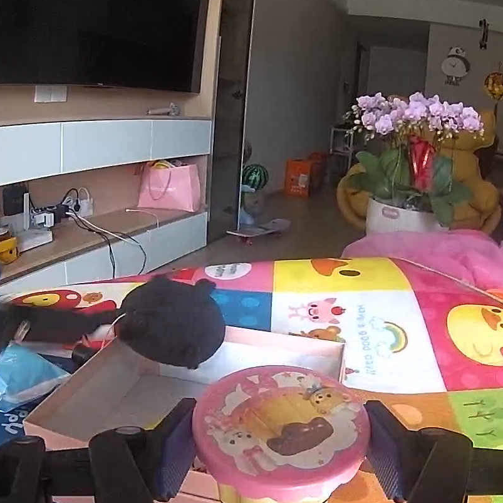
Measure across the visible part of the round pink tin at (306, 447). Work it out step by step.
True size ≈ 4.3 cm
Endpoints: (198, 456), (368, 442)
Size in the image = √((368 - 198)² + (456 - 442)²) = 171 px
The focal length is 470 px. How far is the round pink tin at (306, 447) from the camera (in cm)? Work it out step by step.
Depth = focal length × true size / size in the image = 470 × 4.3 / 171 = 11.8 cm
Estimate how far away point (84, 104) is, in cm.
174.8
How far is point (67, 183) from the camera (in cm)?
196.2
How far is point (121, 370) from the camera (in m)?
0.39
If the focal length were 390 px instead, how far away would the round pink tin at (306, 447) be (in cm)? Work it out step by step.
Depth = focal length × true size / size in the image = 390 × 4.3 / 171 = 9.8 cm
